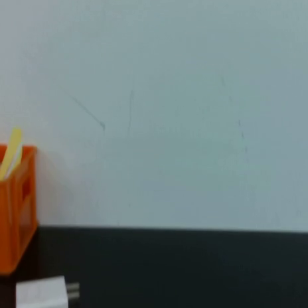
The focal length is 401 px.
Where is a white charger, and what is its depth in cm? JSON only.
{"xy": [43, 293], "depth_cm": 45.1}
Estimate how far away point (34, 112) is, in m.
0.59
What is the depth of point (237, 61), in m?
0.59
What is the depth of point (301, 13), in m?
0.58
